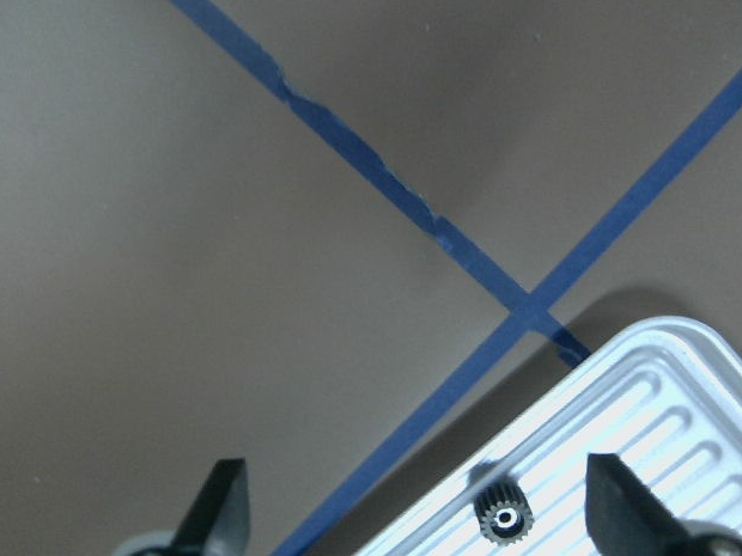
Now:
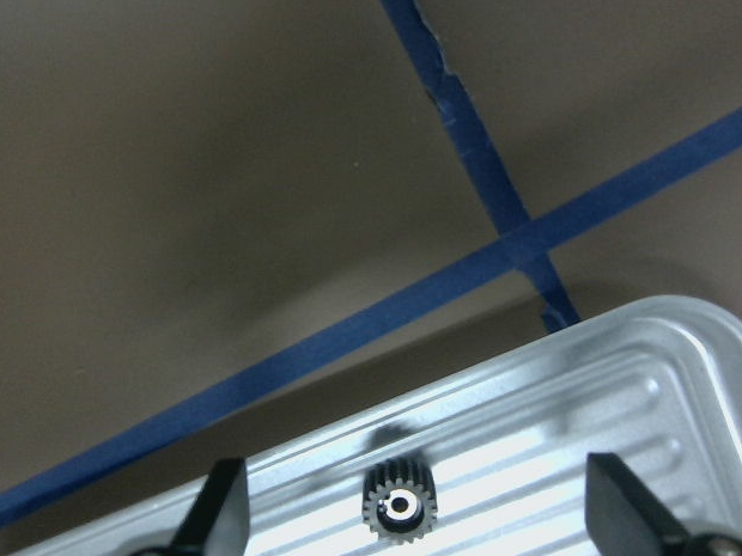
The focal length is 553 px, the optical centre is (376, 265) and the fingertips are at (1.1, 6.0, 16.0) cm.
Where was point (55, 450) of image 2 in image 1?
out of view
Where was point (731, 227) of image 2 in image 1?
[673, 251]
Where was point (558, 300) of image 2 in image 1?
[566, 341]
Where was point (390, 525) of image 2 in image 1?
[503, 533]
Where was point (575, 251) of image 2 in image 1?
[566, 304]
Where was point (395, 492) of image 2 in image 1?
[499, 511]
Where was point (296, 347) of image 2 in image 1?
[394, 433]
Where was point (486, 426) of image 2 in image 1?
[546, 441]
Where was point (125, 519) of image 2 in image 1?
out of view
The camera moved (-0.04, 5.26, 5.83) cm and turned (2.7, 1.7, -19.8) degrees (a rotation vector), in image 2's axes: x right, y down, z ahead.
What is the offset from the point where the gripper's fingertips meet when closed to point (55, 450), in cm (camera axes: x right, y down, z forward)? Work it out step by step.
In image 1: out of view, so can't triangulate
Depth by eye ≈ 17.3 cm
Right of the camera = (x - centre x) · depth / focal length = (55 - 376) · 17.3 / 553 = -10.0 cm
Down from the camera = (y - centre y) · depth / focal length = (450 - 265) · 17.3 / 553 = 5.8 cm
From the fingertips = (right, down, depth) - fingertips = (-10.0, 5.8, 17.3) - (1.1, 6.0, 16.0) = (-11.1, -0.2, 1.3) cm
Between the fingers? no
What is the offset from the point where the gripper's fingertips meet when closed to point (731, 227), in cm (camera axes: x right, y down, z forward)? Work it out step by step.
In image 1: (673, 251)
Lens distortion: small
With the camera's turn undone = (673, 251) rotated by (-2.7, -1.7, 19.8) degrees = (637, 374)
Disparity in y = 374 - 227 = 147 px
Pixels from centre = 374 - 265 = 109 px
Depth = (focal length · move down - pixels from centre · move ahead) / disparity = (553 · 5.26 - 109 · 5.83) / 147 = (2908.78 - 635.47) / 147 = 2273.31 / 147 = 15.5 cm
Right of the camera = (x - centre x) · depth / focal length = (731 - 376) · 15.5 / 553 = 10.0 cm
Down from the camera = (y - centre y) · depth / focal length = (227 - 265) · 15.5 / 553 = -1.1 cm
From the fingertips = (right, down, depth) - fingertips = (10.0, -1.1, 15.5) - (1.1, 6.0, 16.0) = (8.9, -7.1, -0.5) cm
Between the fingers? no
